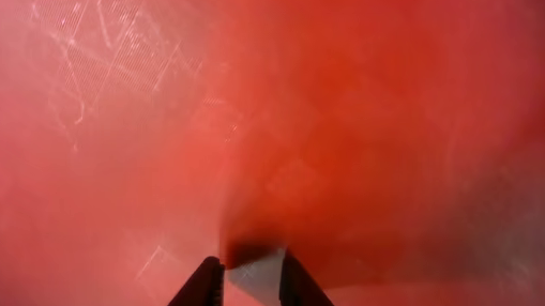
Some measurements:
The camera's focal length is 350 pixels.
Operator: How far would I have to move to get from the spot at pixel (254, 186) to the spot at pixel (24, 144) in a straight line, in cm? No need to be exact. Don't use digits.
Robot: Seven centimetres
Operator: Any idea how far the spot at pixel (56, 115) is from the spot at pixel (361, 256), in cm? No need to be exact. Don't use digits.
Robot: Ten centimetres
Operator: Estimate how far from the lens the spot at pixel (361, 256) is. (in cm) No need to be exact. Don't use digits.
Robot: Ten centimetres
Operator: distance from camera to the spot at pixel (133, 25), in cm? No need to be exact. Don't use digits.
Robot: Eight centimetres
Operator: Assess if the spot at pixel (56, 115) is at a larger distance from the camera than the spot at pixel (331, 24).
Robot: Yes
